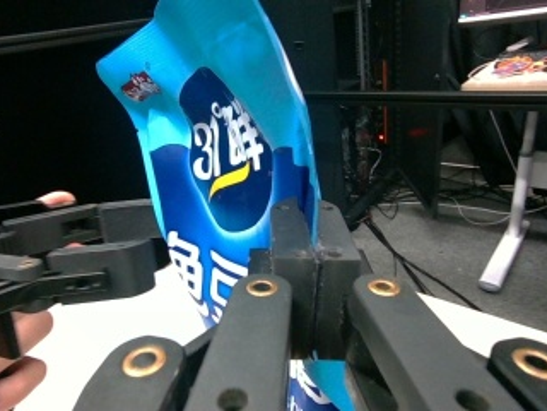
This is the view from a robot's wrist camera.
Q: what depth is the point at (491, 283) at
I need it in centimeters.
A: About 132.7 centimeters from the camera.
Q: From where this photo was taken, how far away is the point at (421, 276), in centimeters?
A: 146.6 centimeters or so.
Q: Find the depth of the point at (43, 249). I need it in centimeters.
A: Its depth is about 20.6 centimeters.
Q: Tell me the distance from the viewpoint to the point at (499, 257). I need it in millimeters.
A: Its depth is about 1437 millimeters.
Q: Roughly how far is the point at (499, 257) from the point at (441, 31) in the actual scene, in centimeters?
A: About 88.1 centimeters, straight-line.
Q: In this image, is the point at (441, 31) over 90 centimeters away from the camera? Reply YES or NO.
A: YES.
